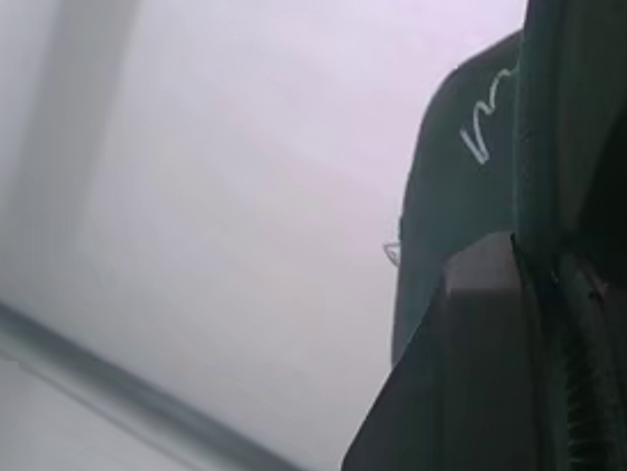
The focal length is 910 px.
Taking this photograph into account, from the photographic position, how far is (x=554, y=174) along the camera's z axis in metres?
0.09

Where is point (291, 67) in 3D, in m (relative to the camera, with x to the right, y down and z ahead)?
(-0.018, -0.149, 0.806)

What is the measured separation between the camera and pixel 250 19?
821 mm

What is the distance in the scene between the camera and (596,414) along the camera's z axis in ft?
0.23

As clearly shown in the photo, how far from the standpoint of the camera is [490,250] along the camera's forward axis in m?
0.09

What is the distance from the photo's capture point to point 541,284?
0.09m

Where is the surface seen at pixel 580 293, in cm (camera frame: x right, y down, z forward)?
(2.5, 0.5, 8.1)

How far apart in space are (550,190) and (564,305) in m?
0.01

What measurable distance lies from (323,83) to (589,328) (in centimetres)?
73.1

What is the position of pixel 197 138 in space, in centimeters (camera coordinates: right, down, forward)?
(-10.6, -9.2, 87.0)

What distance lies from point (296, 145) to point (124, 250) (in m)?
0.23

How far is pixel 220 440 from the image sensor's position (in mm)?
927

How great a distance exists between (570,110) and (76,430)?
0.98 m

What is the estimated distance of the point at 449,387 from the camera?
0.233 feet

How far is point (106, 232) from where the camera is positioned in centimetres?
94.8

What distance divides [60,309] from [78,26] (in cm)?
29.5

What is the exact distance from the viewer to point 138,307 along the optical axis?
945 mm
